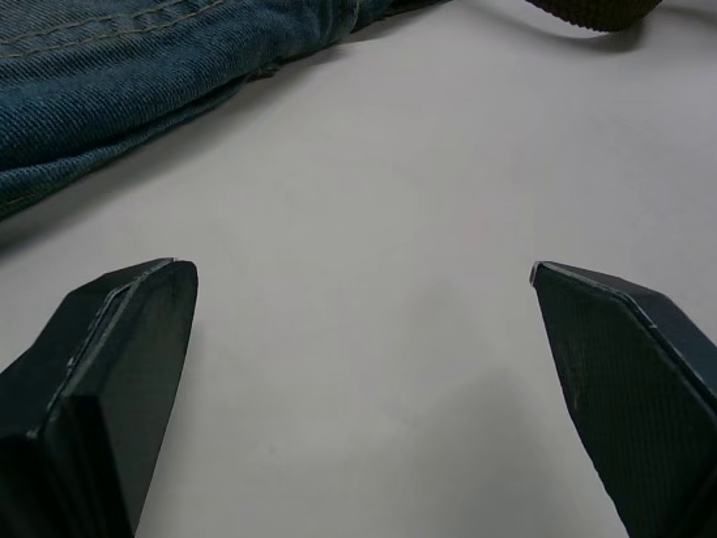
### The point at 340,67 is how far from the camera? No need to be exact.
About 21 cm from the camera.

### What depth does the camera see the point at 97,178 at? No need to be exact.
That's 15 cm.

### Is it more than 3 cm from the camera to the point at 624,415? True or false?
True

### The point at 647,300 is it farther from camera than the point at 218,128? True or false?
False

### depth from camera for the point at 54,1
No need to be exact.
It's 14 cm away.

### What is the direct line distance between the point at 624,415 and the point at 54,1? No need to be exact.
17 cm

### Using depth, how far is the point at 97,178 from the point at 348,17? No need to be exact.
It's about 11 cm.

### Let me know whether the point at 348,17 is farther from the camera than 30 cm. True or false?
False

